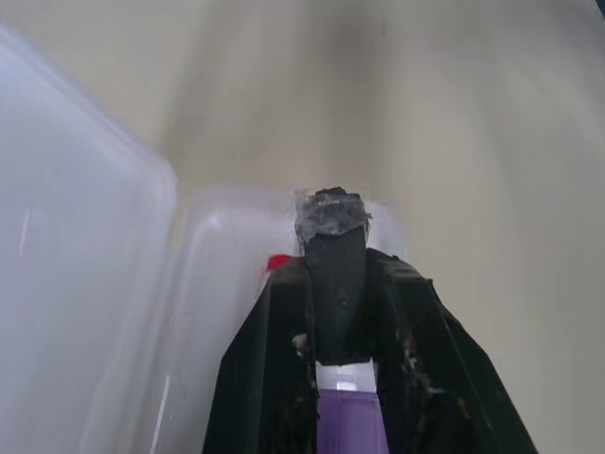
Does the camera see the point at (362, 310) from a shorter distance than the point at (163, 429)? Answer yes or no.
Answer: Yes
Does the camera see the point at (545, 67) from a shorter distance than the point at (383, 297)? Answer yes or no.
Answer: No
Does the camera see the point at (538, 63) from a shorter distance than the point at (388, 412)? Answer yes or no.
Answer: No
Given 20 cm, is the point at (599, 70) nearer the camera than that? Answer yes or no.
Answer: No
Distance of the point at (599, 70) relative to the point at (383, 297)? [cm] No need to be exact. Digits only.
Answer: 31
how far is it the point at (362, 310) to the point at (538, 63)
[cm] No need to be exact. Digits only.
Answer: 28
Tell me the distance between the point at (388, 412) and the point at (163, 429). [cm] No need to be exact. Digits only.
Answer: 9
